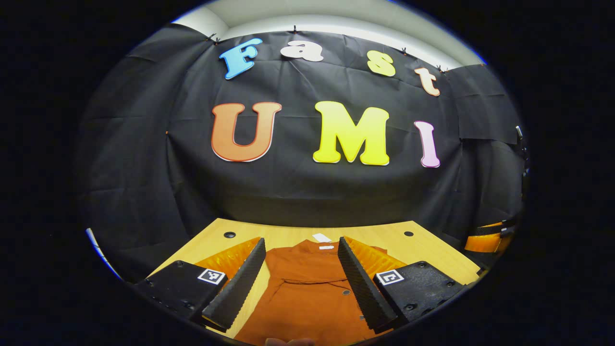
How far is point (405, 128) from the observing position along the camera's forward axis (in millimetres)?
611

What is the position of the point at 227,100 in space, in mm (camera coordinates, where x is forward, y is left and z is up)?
(537, 352, 383)

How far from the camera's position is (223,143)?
55.9cm

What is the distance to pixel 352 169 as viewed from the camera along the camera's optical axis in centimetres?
61.3

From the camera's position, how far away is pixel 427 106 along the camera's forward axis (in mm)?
603

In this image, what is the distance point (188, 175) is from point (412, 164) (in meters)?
1.079

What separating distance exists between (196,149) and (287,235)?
0.585 m

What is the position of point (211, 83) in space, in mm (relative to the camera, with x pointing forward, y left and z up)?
(509, 463, 515)

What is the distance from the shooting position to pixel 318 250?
48.3 centimetres

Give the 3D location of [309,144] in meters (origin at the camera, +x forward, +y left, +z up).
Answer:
(0.591, -0.010, 0.142)

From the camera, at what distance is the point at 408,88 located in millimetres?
587

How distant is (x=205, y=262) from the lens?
0.074m

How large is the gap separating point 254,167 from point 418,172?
0.780 metres

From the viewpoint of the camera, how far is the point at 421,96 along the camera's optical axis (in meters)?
0.596

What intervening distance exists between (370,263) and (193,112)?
2.690 feet

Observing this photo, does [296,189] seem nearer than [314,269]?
No

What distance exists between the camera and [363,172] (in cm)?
61.7

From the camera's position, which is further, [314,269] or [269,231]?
[269,231]

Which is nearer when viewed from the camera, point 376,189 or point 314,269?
point 314,269

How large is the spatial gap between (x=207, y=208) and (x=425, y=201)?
3.883 feet

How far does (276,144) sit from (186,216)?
0.627 m
